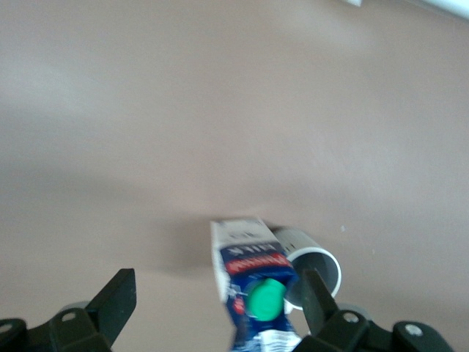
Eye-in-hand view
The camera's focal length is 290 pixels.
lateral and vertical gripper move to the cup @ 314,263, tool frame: 0.120 m to the right, then 0.077 m down
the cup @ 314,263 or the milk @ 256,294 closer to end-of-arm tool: the milk
